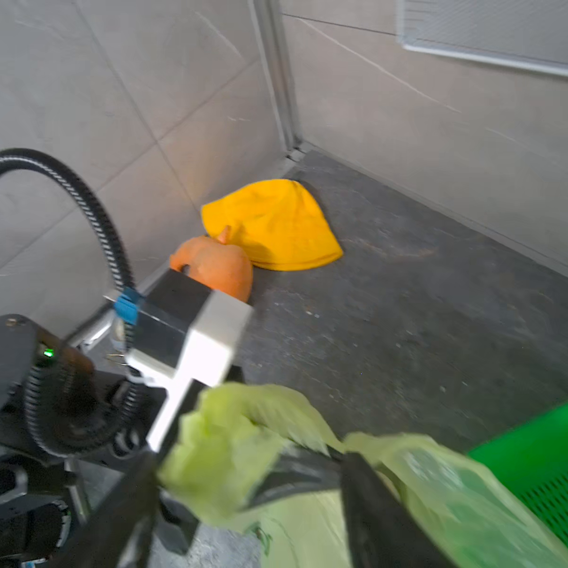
The lateral offset of the orange toy from the gripper fingertips is 6 cm left.
Measured along the approach axis, the fingertips are short of the orange toy by 40 cm.
